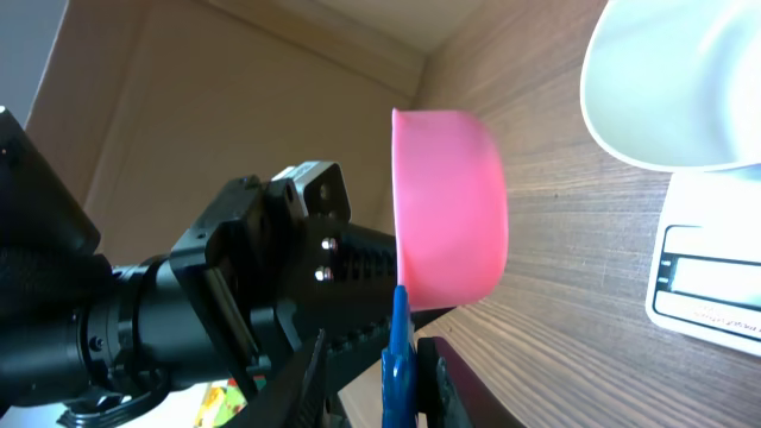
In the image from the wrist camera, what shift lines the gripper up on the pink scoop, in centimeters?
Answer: 2.1 centimeters to the right / 3.0 centimeters up
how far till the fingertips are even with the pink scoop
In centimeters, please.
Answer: approximately 3.1 centimeters
